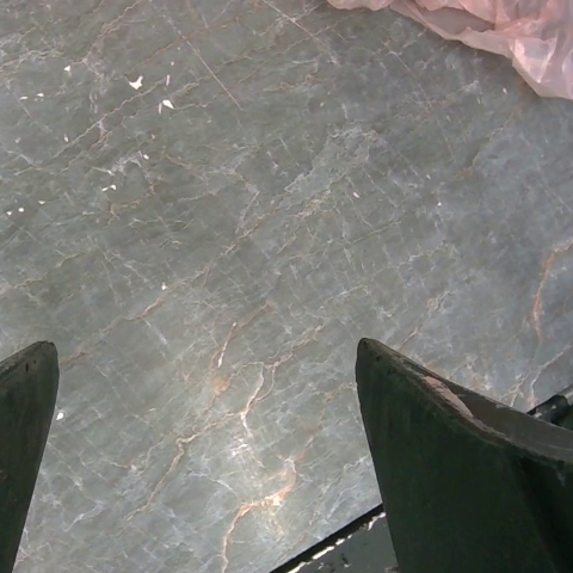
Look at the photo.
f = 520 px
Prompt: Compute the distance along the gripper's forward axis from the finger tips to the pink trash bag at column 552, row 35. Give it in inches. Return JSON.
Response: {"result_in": 13.2}

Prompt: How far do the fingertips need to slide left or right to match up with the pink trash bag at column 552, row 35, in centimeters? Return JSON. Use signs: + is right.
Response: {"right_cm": 27.8}

